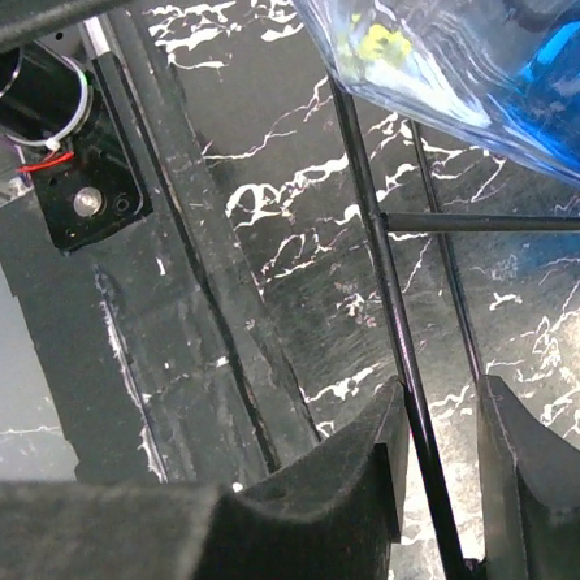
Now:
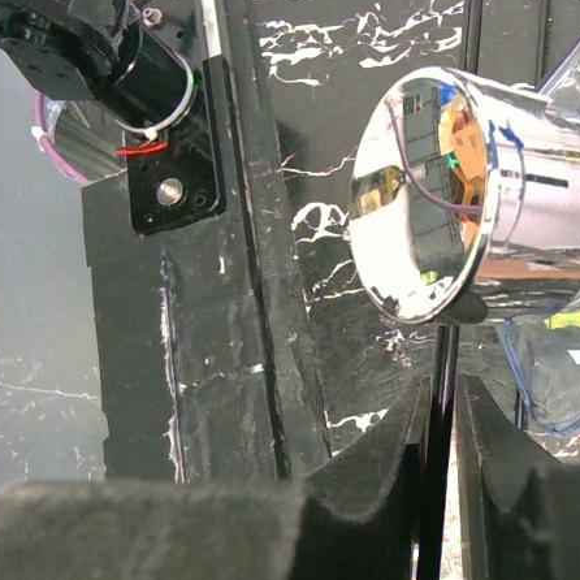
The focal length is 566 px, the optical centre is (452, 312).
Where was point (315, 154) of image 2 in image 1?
[234, 137]
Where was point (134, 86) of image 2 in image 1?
[23, 95]
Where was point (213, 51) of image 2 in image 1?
[101, 48]
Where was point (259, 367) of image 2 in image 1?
[223, 360]
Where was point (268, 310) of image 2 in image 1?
[219, 302]
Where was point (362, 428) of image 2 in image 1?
[341, 397]
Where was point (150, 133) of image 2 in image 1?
[51, 144]
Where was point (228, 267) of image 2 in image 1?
[168, 267]
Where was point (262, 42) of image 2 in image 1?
[152, 31]
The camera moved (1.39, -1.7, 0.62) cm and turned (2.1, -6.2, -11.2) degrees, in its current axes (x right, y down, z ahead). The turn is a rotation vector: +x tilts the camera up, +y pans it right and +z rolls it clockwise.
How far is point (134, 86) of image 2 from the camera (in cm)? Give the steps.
Match in image 1: (23, 95)
Lens distortion: too large to triangulate
Depth ≈ 35.8 cm
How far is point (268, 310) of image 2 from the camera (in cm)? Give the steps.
Match in image 1: (219, 302)
Lens distortion: small
Corrected for the turn = (219, 302) rotated by (-2.1, 6.2, 11.2) degrees = (292, 285)
Parallax in y = 285 - 310 = -25 px
Pixels from centre = 285 - 312 = -27 px
Depth = (focal length * move down - pixels from centre * move ahead) / parallax = (566 * (-1.7) - (-27) * 0.62) / (-25) = (-962.2 - (-16.74)) / (-25) = -945.46 / (-25) = 37.8 cm
